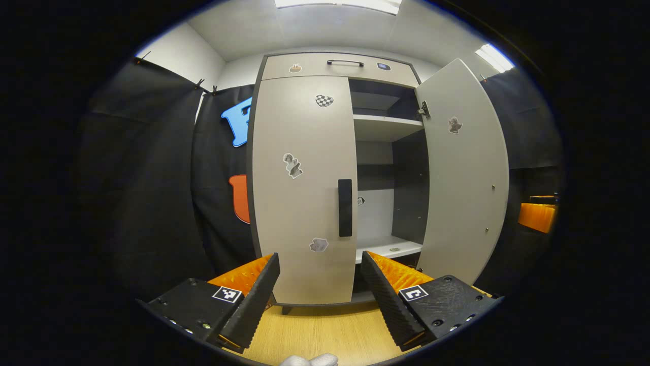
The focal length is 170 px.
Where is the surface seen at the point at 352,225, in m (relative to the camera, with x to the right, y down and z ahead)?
(0.071, 0.112, 0.383)

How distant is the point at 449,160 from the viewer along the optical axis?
0.309 metres

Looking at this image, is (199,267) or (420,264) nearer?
(420,264)

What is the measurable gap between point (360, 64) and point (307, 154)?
1.254ft

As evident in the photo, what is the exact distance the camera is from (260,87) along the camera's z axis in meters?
0.352

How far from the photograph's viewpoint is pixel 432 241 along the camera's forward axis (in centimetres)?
37.1

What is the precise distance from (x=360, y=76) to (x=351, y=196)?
401mm

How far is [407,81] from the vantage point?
37.6 centimetres

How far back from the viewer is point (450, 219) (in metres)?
0.307

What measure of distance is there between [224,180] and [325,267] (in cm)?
76.1

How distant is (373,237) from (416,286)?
2.218 ft

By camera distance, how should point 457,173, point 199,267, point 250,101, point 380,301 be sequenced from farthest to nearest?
point 250,101 → point 199,267 → point 457,173 → point 380,301

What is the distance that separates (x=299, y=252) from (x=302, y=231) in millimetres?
73

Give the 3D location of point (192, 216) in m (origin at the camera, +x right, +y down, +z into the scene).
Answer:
(-0.716, 0.195, 0.661)

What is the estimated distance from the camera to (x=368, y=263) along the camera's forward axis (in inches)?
5.16

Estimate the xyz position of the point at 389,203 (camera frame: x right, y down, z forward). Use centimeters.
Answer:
(29.7, 9.4, 69.0)

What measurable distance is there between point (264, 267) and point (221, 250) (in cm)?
96.8

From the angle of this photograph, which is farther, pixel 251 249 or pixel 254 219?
pixel 251 249

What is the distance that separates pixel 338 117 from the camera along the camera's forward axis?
1.219ft

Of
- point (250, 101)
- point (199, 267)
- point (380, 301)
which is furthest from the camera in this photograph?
point (250, 101)

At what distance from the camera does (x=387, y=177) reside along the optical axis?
2.230ft

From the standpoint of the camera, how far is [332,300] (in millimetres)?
416

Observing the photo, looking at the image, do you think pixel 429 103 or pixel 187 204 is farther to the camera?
pixel 187 204
